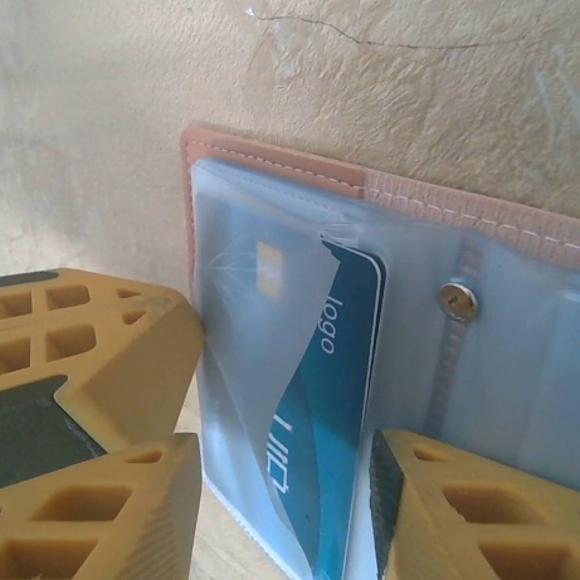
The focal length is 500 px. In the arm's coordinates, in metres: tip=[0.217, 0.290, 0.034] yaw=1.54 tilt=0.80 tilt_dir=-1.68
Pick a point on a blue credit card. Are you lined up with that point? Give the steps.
Blue credit card: pixel (311, 451)
Where the gripper would land if lowered straight down: (332, 423)
Offset right in the picture ≈ -0.005 m
Offset up in the picture ≈ -0.010 m
Picture right, in the arm's axes = (cos(yaw), sin(yaw)) = (cos(1.54), sin(1.54)) = (0.031, 1.000)
Picture up, in the arm's axes = (-sin(yaw), cos(yaw)) = (-1.000, 0.031)
Move = offset right × picture right + offset up × picture up = -0.005 × (0.031, 1.000) + (-0.010) × (-1.000, 0.031) = (0.010, -0.005) m
Target = tip + move = (0.217, 0.290) + (0.010, -0.005) = (0.227, 0.285) m
Distance to move = √(0.010² + (-0.005)²) = 0.011 m
Lined up (within 0.02 m)? 0.011 < 0.02, so yes
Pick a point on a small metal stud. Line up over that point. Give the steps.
Small metal stud: pixel (457, 300)
Where the gripper would land if lowered straight down: (332, 423)
Offset right in the picture ≈ 0.020 m
Offset up in the picture ≈ 0.034 m
Picture right, in the arm's axes = (cos(yaw), sin(yaw)) = (cos(1.54), sin(1.54)) = (0.031, 1.000)
Picture up, in the arm's axes = (-sin(yaw), cos(yaw)) = (-1.000, 0.031)
Move = offset right × picture right + offset up × picture up = 0.020 × (0.031, 1.000) + 0.034 × (-1.000, 0.031) = (-0.033, 0.021) m
Target = tip + move = (0.217, 0.290) + (-0.033, 0.021) = (0.184, 0.311) m
Distance to move = √((-0.033)² + 0.021²) = 0.039 m
Already lined up (within 0.02 m)? 0.039 ≥ 0.02, so no
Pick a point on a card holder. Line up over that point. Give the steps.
Card holder: pixel (563, 384)
Where the gripper would land if lowered straight down: (332, 423)
Offset right in the picture ≈ 0.037 m
Offset up in the picture ≈ 0.026 m
Picture right, in the arm's axes = (cos(yaw), sin(yaw)) = (cos(1.54), sin(1.54)) = (0.031, 1.000)
Picture up, in the arm's axes = (-sin(yaw), cos(yaw)) = (-1.000, 0.031)
Move = offset right × picture right + offset up × picture up = 0.037 × (0.031, 1.000) + 0.026 × (-1.000, 0.031) = (-0.025, 0.038) m
Target = tip + move = (0.217, 0.290) + (-0.025, 0.038) = (0.192, 0.328) m
Distance to move = √((-0.025)² + 0.038²) = 0.045 m
Already lined up (within 0.02 m)? 0.045 ≥ 0.02, so no
